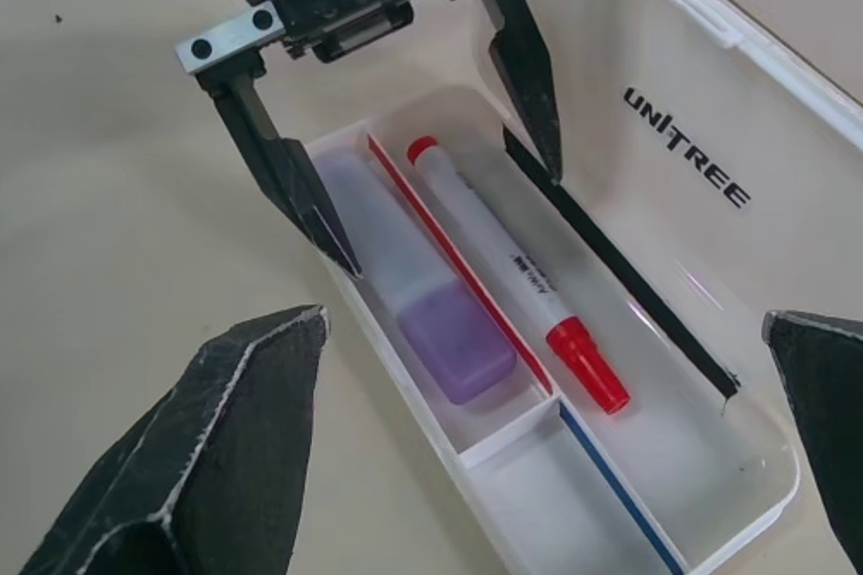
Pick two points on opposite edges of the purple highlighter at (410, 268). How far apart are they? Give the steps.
Physical size ≈ 2.6 cm
Endpoints: (377, 293), (437, 250)
Size in pixels = sqrt((437 - 377)^2 + (293 - 250)^2) = 74 px
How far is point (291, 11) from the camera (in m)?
0.186
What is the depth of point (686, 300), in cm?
23.7
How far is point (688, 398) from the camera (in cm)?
22.2
